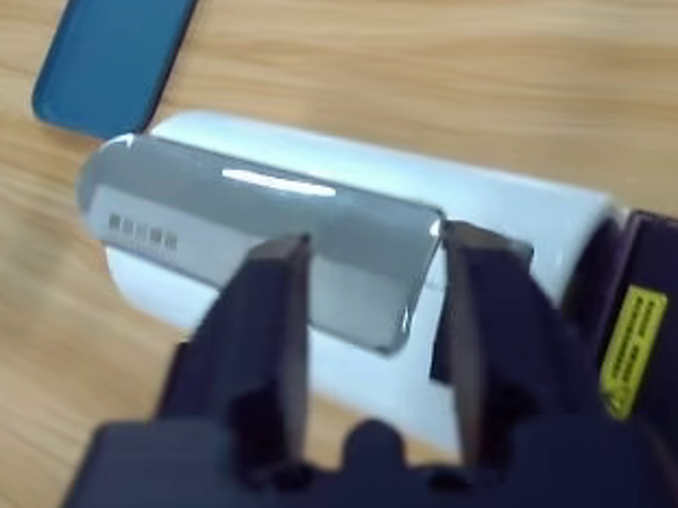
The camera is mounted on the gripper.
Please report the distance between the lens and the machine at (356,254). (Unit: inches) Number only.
8.2
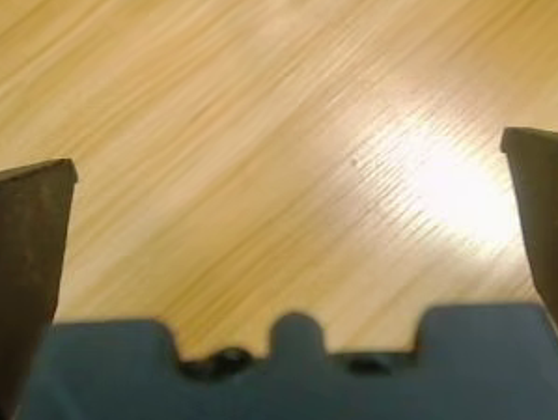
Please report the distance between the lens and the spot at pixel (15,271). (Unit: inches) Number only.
3.8
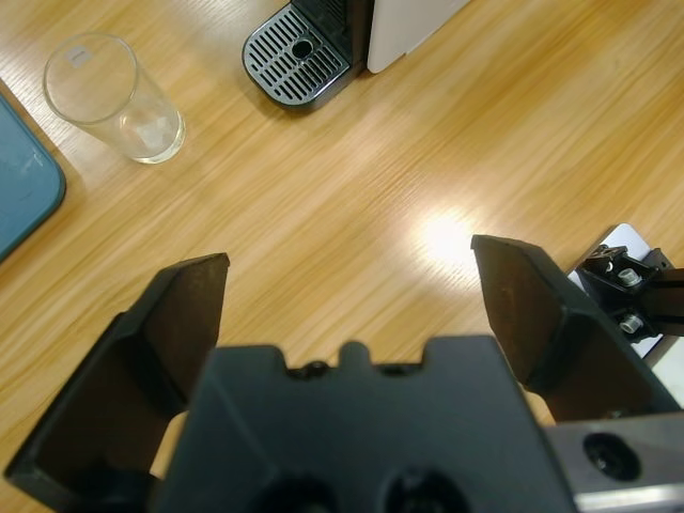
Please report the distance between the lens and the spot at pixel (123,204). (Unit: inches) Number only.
11.8
